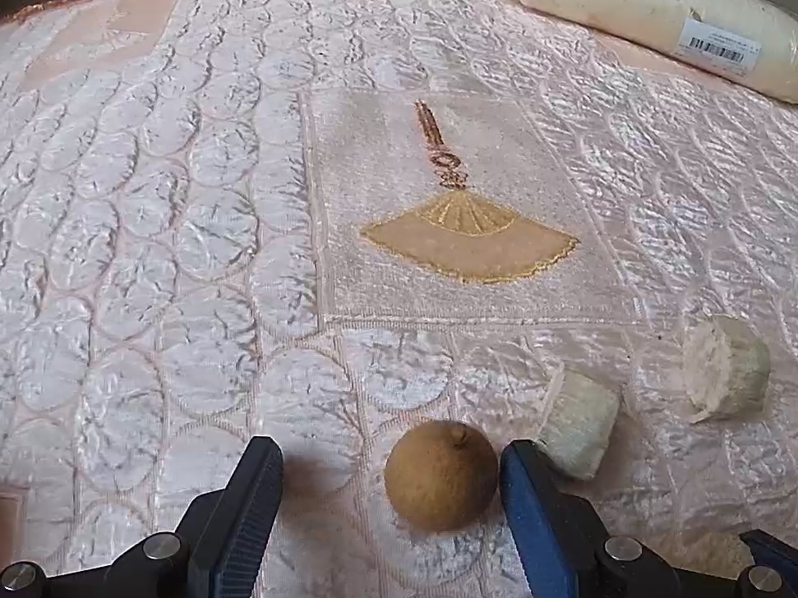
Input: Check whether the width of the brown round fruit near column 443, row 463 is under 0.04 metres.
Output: Yes.
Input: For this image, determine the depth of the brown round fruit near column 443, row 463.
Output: 10.9 centimetres.
